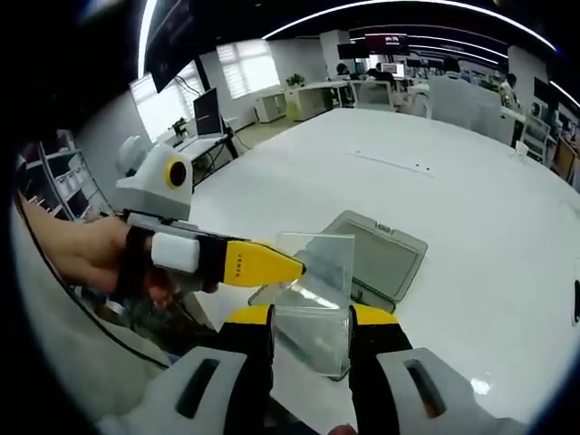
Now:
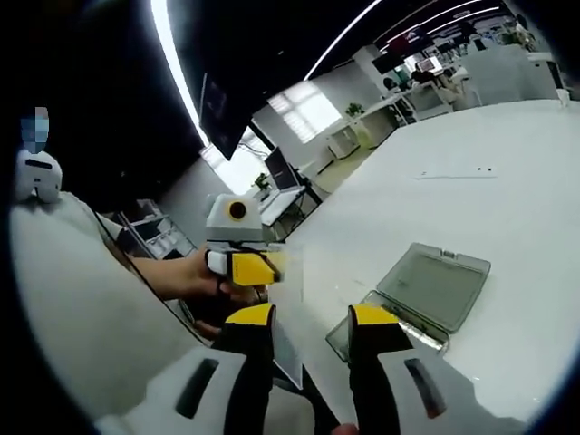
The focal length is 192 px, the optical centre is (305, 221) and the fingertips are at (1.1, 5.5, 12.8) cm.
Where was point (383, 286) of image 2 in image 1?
[313, 247]
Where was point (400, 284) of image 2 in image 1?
[330, 247]
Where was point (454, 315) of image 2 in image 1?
[393, 287]
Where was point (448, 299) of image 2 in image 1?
[384, 270]
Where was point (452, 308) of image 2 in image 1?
[390, 280]
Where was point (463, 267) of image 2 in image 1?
[397, 244]
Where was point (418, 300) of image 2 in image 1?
[354, 266]
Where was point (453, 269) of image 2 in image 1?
[387, 243]
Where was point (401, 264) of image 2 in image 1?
[331, 228]
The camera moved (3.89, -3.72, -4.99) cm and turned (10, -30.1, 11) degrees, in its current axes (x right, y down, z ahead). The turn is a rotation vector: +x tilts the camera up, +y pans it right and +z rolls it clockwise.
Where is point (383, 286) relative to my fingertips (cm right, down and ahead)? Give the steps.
Same point in image 1: (313, 247)
Lens distortion: too large to triangulate
Depth by eye ≈ 29.2 cm
Right of the camera ≈ 13.3 cm
Down from the camera ≈ 11.2 cm
From the fingertips = (right, down, depth) − fingertips = (13.3, 11.2, 29.2) − (1.1, 5.5, 12.8) = (12.2, 5.7, 16.4) cm
Would the fingertips close on that exact spot? no
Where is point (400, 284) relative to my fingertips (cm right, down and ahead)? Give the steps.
Same point in image 1: (330, 247)
Lens distortion: too large to triangulate
Depth by eye ≈ 28.1 cm
Right of the camera ≈ 15.9 cm
Down from the camera ≈ 10.6 cm
From the fingertips = (right, down, depth) − fingertips = (15.9, 10.6, 28.1) − (1.1, 5.5, 12.8) = (14.8, 5.1, 15.3) cm
Would the fingertips close on that exact spot? no
